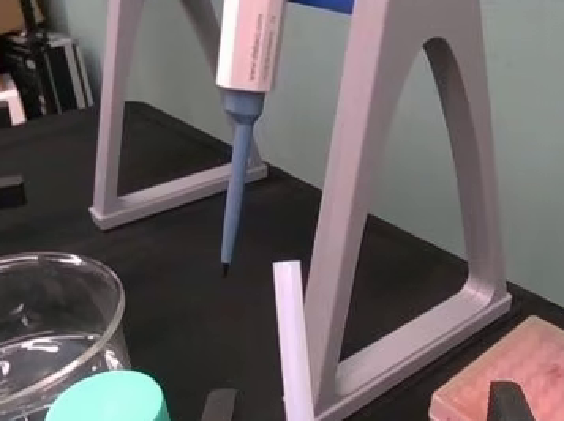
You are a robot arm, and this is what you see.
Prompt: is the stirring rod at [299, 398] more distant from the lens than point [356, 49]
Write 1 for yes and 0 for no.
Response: 0

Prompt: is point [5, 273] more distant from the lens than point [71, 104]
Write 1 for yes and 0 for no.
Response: 0

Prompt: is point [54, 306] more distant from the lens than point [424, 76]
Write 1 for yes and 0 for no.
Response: 0

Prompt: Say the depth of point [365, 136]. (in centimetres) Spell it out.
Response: Twenty-seven centimetres.

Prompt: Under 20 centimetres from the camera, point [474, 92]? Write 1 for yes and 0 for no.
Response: 0

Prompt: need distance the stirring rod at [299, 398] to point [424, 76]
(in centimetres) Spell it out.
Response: Sixty-eight centimetres.

